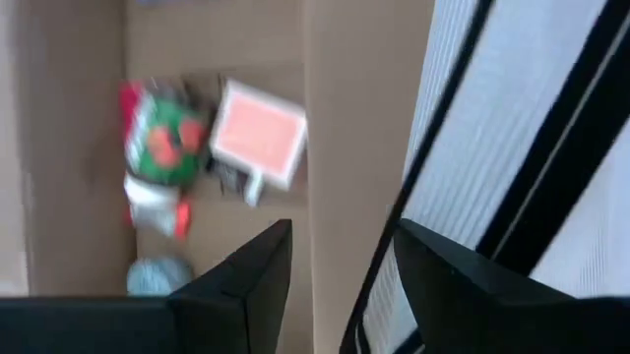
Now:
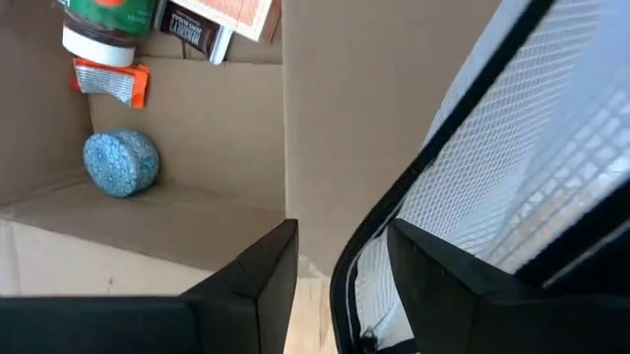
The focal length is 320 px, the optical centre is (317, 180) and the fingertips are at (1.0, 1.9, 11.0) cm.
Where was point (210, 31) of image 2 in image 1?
[245, 180]
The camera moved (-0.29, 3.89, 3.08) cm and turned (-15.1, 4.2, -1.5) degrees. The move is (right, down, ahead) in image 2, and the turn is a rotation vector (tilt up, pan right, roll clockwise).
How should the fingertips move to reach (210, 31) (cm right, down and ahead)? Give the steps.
Match in image 1: (245, 180)
Lens distortion: small
Corrected for the turn = (245, 180) rotated by (15.1, -4.2, 1.5) degrees = (218, 90)
Parallax in y = 90 - 31 = 59 px
Pixels from centre = 90 - 180 = -90 px
Depth = (focal length * move down - pixels from centre * move ahead) / parallax = (320 * 3.89 - (-90) * 3.08) / 59 = (1244.8 - (-277.2)) / 59 = 1522 / 59 = 25.8 cm
Right of the camera = (x - centre x) * depth / focal length = (210 - 317) * 25.8 / 320 = -8.6 cm
Down from the camera = (y - centre y) * depth / focal length = (31 - 180) * 25.8 / 320 = -12.0 cm
From the fingertips = (right, down, depth) - fingertips = (-8.6, -12.0, 25.8) - (1.0, 1.9, 11.0) = (-9.6, -13.9, 14.8) cm
Is that point where the fingertips would close? no
